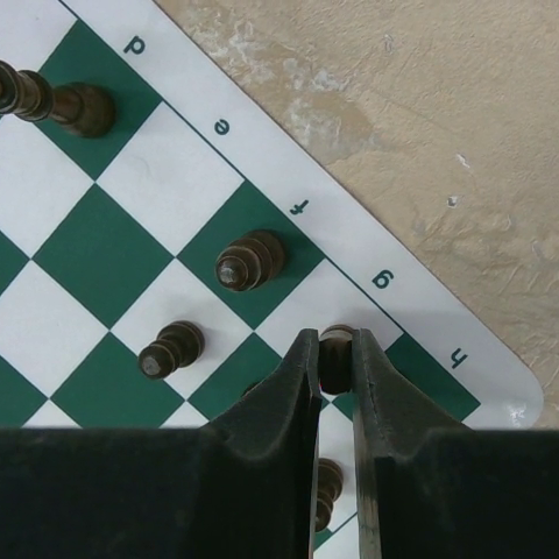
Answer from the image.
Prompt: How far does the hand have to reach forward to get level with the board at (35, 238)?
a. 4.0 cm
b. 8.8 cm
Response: a. 4.0 cm

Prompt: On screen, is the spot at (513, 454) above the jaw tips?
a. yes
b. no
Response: b. no

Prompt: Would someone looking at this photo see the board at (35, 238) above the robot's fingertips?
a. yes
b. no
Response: a. yes

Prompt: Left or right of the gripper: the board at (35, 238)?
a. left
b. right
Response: a. left

